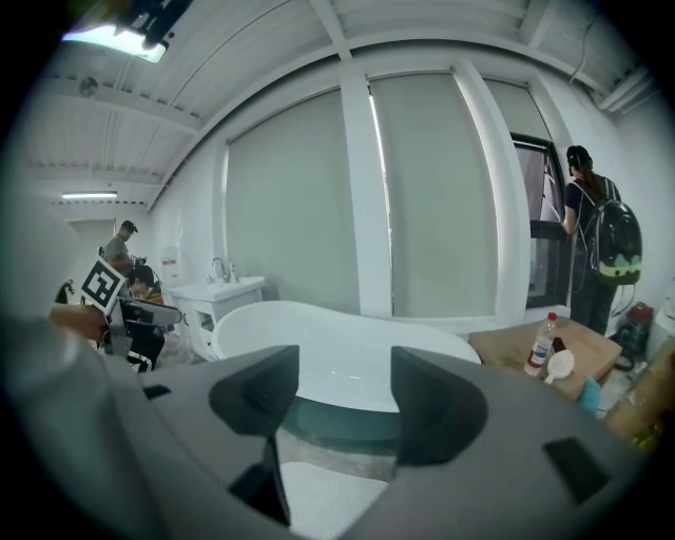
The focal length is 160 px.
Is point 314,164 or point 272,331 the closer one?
point 272,331

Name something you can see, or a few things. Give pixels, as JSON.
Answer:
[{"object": "mat", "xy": [316, 496]}]

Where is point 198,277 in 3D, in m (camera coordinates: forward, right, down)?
(1.740, -1.927, 0.107)

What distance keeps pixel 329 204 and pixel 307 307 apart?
0.813 meters

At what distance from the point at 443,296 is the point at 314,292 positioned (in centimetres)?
100.6

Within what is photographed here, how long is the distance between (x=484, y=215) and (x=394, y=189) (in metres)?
0.671

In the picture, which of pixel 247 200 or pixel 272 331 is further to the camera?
pixel 247 200

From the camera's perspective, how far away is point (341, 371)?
95.9cm

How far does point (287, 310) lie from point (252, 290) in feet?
1.209

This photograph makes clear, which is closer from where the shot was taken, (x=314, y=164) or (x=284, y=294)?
(x=314, y=164)

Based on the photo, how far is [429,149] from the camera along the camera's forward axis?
0.918 metres

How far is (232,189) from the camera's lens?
1578mm

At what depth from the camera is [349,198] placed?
1.140m

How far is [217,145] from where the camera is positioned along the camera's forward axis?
1.443m

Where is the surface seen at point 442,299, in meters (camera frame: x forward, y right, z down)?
(1.037, 0.730, 0.210)

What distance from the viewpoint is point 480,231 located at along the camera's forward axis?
88.9 cm

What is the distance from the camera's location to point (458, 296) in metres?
0.996

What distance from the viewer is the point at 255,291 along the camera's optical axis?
1.248 meters
